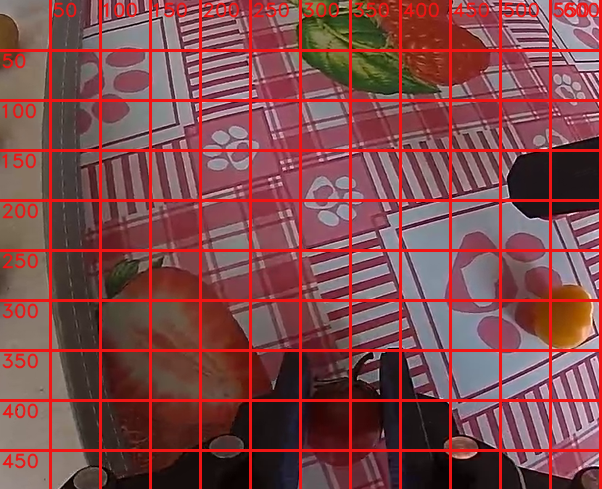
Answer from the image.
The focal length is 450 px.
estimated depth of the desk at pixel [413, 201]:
15.2 cm
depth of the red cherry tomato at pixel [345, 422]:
11.1 cm
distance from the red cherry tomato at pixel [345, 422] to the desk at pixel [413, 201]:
8.0 cm
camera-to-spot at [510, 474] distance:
6.5 cm
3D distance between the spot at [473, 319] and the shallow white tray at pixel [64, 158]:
14.4 cm
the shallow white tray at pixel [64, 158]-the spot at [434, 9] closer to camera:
the shallow white tray at pixel [64, 158]
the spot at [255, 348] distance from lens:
13.5 cm
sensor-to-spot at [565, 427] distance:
13.0 cm
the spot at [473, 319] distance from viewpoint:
14.1 cm
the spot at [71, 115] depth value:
14.0 cm
